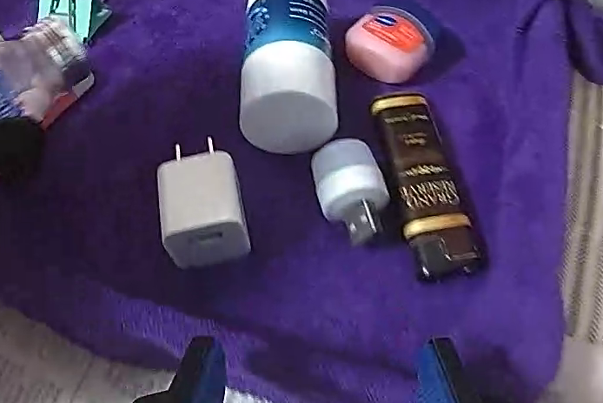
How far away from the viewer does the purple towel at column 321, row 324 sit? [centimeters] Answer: 17.2 centimeters
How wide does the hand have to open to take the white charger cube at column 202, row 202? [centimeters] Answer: 2.7 centimeters
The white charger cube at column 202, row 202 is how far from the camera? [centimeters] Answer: 16.9 centimeters
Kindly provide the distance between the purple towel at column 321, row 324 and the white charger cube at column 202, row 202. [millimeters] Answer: 55 millimeters
